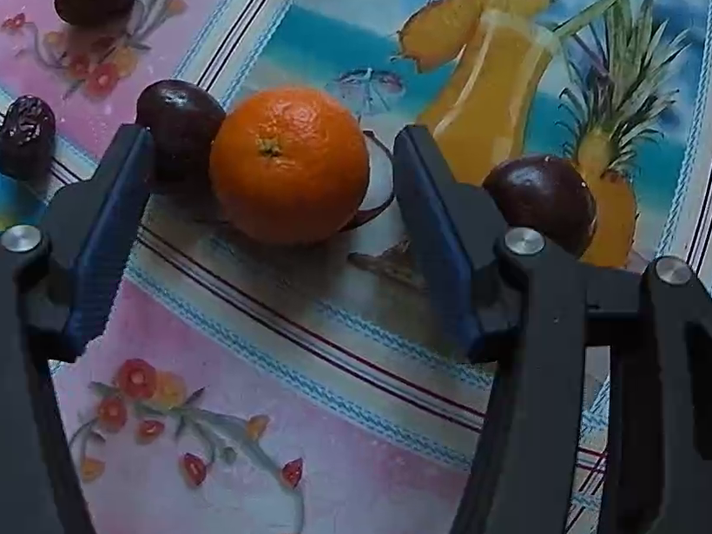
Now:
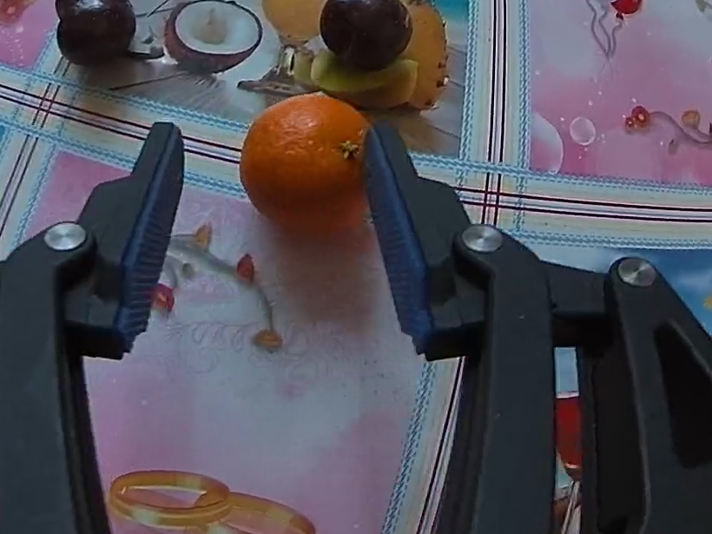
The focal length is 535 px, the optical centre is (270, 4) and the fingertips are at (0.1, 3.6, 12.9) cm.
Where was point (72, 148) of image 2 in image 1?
[137, 278]
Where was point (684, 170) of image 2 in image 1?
out of view
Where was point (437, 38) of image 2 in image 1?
[623, 236]
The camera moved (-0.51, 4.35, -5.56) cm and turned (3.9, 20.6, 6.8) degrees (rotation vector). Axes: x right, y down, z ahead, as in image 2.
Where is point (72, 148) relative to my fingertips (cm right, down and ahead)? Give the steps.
Match in image 1: (137, 278)
Lens distortion: too large to triangulate
Depth ≈ 16.0 cm
Right of the camera ≈ -6.4 cm
Down from the camera ≈ 4.6 cm
From the fingertips = (right, down, depth) - fingertips = (-6.4, 4.6, 16.0) - (0.1, 3.6, 12.9) = (-6.5, 1.0, 3.1) cm
Would the fingertips close on that exact spot? no
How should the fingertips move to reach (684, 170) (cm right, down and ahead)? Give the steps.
Match in image 1: out of view, so can't triangulate
Depth ≈ 13.5 cm
Right of the camera ≈ 14.1 cm
Down from the camera ≈ 5.7 cm
From the fingertips = (right, down, depth) - fingertips = (14.1, 5.7, 13.5) - (0.1, 3.6, 12.9) = (14.0, 2.1, 0.6) cm
Would the fingertips close on that exact spot? no
